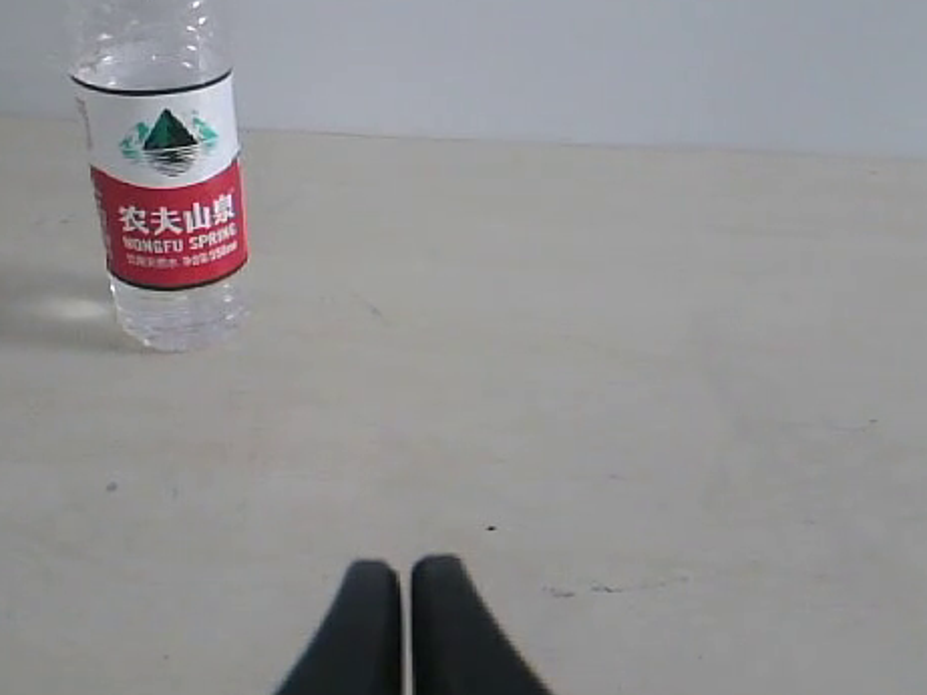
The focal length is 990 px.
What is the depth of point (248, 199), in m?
0.587
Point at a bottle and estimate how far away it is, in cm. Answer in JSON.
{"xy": [151, 57], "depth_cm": 39.8}
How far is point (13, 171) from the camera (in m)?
0.606
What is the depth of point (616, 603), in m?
0.343
